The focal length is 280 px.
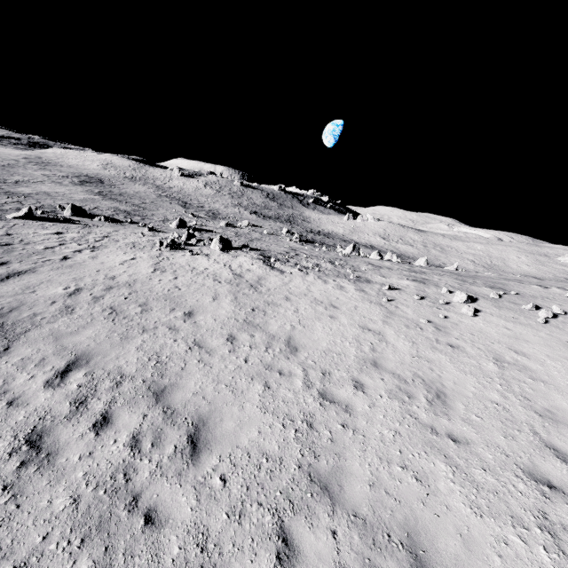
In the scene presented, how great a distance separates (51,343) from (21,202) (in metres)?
34.4

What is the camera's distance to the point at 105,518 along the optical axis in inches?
163

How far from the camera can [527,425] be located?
6.48 m

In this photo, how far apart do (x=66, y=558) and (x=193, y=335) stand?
574 cm

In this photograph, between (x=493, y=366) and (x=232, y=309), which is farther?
(x=232, y=309)

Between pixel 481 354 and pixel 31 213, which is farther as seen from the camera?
pixel 31 213

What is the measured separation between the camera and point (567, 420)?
6.64 m

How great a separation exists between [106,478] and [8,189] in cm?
4993

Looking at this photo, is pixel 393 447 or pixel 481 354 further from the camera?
pixel 481 354

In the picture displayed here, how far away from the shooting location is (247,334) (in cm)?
952

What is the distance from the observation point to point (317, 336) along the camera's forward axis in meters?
9.72

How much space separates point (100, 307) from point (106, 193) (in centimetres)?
5483

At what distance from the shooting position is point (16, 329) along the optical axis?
830cm

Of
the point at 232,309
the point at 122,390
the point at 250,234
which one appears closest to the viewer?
the point at 122,390

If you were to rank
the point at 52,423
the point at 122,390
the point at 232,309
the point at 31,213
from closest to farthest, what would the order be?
the point at 52,423
the point at 122,390
the point at 232,309
the point at 31,213

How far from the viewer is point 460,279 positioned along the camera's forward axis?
1741cm

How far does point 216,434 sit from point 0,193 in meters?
45.7

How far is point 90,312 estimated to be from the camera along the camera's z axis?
32.2 ft

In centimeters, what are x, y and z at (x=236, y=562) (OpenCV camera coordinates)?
(-64, 375, 383)

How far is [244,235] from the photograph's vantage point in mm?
38000

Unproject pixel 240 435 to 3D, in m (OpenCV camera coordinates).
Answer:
(-0.87, 3.05, 5.72)

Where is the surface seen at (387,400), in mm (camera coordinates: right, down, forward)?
(2547, 2875, 6996)

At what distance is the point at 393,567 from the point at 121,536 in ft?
12.5
